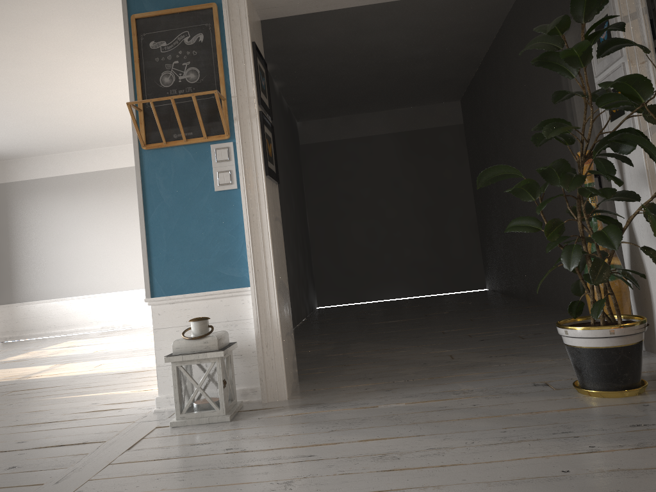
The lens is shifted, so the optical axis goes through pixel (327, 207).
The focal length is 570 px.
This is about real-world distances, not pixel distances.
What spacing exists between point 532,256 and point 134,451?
4.76m

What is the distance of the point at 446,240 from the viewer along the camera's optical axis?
887cm

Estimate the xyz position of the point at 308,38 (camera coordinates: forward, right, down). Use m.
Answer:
(5.86, -0.20, -1.75)

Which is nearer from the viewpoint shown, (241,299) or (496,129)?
(241,299)

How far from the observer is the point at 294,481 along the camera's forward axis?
180 cm

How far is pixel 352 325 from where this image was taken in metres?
5.95

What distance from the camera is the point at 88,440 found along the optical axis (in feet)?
8.40

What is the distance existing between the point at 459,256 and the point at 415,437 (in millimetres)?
6961

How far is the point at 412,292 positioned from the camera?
8.84 m

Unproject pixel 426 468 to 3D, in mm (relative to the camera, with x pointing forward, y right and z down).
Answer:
(1783, 311, 822)

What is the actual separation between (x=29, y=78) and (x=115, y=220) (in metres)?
3.62

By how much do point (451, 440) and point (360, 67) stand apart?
18.2 ft

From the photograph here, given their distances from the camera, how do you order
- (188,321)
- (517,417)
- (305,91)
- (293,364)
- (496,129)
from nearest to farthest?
(517,417)
(188,321)
(293,364)
(496,129)
(305,91)

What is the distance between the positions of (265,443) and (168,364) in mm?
1000

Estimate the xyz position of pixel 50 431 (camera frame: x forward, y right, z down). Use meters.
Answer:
(2.83, -1.39, 1.12)

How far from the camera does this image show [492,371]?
3037 mm

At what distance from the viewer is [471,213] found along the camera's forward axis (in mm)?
8877

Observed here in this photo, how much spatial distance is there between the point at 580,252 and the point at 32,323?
9.24 metres

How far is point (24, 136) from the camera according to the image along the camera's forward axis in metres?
8.27

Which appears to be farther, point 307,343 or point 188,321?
point 307,343

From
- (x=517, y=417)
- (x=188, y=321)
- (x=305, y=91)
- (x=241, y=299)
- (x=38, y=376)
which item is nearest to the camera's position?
(x=517, y=417)

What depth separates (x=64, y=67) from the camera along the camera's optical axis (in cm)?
591

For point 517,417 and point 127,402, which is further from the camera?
point 127,402
